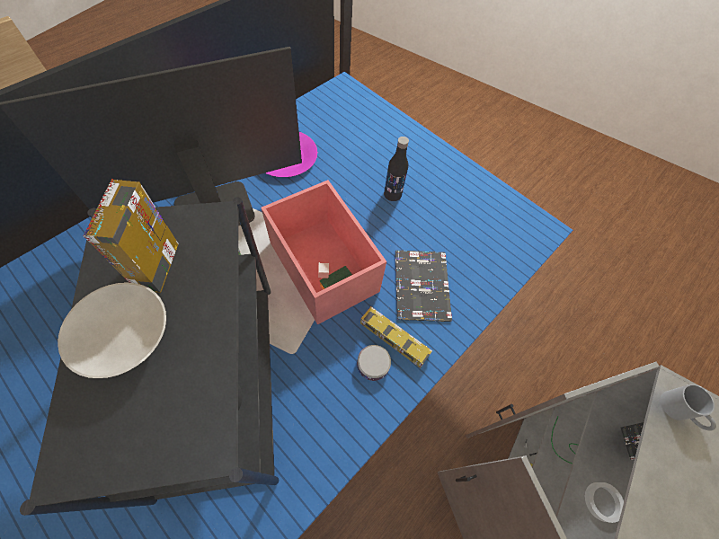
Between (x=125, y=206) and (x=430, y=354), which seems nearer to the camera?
(x=125, y=206)

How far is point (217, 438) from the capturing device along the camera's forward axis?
1.822 feet

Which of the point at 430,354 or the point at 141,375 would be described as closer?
the point at 141,375

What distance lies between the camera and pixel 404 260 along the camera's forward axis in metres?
1.171

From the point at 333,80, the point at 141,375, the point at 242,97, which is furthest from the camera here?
the point at 333,80

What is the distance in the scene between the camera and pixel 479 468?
121.0cm

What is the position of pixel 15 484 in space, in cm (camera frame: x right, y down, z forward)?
(-74.2, 46.4, 85.5)

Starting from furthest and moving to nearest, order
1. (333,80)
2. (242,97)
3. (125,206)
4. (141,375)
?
(333,80) → (242,97) → (141,375) → (125,206)

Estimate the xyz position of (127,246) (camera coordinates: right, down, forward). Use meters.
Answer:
(-0.321, -0.032, 0.548)

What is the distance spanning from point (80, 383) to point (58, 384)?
30mm

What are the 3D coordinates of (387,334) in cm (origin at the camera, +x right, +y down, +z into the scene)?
(7.3, 16.9, 102.7)

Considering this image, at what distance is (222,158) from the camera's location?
3.523 ft

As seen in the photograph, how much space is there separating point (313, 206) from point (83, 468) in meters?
0.794

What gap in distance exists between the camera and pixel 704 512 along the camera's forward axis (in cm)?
89.9

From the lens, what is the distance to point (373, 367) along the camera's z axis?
98.6 centimetres

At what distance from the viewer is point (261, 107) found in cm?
99.1

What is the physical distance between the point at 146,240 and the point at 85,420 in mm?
268

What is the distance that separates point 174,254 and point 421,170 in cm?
91.4

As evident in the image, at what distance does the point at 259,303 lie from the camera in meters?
1.075

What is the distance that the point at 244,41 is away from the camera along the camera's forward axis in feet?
4.175

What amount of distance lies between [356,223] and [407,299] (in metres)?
0.262

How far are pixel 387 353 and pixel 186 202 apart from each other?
773 millimetres

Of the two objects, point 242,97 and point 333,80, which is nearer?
point 242,97
